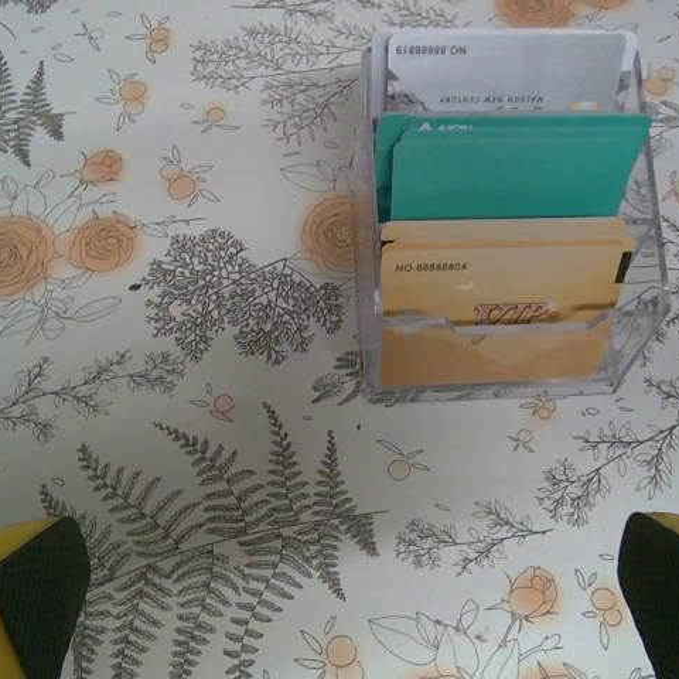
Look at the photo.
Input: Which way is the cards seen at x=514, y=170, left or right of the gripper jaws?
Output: right
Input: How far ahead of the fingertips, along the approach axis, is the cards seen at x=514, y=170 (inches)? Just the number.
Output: 5.2
